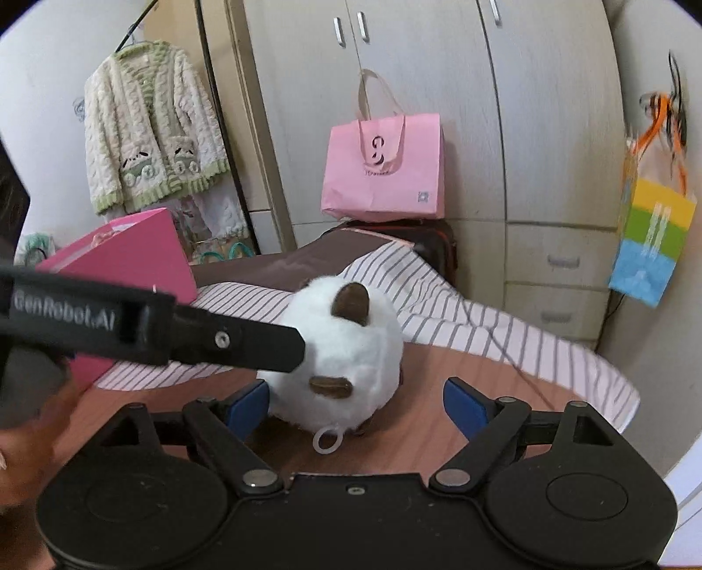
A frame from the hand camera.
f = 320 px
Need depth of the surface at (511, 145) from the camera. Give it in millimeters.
690 mm.

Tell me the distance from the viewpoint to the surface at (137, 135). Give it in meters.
0.815 m.

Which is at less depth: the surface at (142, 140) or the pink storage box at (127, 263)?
The pink storage box at (127, 263).

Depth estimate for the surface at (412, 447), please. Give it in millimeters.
153 mm.

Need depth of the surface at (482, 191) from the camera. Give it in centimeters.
79.4 cm.

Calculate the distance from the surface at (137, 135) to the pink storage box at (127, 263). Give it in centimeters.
94.3 cm.

